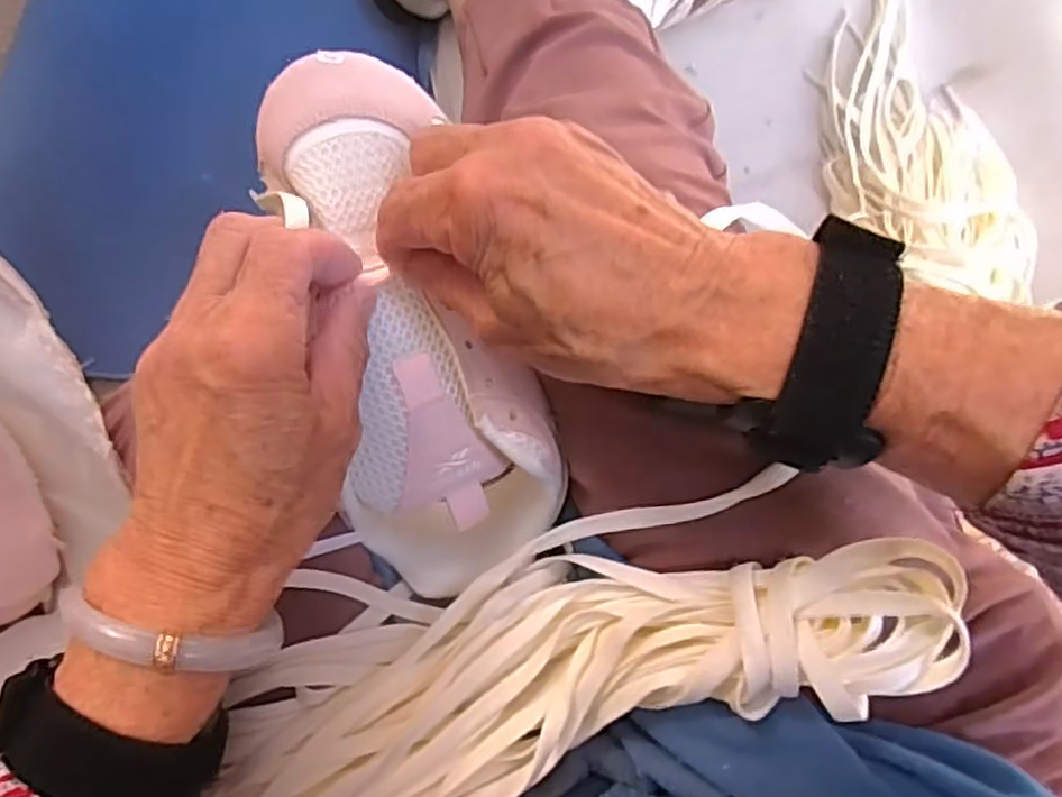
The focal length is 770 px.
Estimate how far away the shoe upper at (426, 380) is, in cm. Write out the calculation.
Opposite edges: (323, 49), (480, 577)
Physical size ≈ 22.0 cm
Apparent size = √((480 - 323)² + (577 - 49)²) = 551 px
Depth = focal length × physical size / apparent size = 770 × 22.0 / 551 = 30.7 cm
